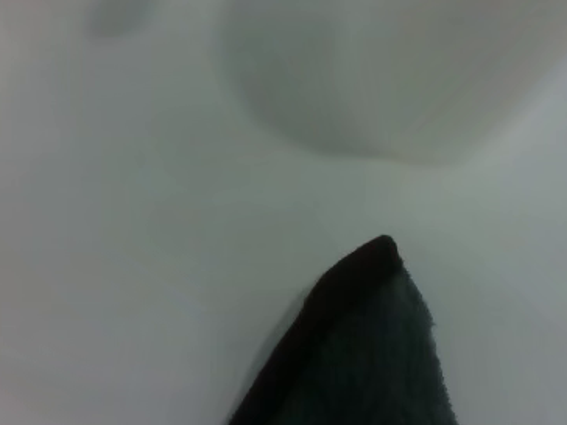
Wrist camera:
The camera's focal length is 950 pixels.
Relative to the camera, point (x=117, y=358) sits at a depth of 213 mm.
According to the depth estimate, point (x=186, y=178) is 234 mm from the camera.
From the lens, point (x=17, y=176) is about 230 mm away.
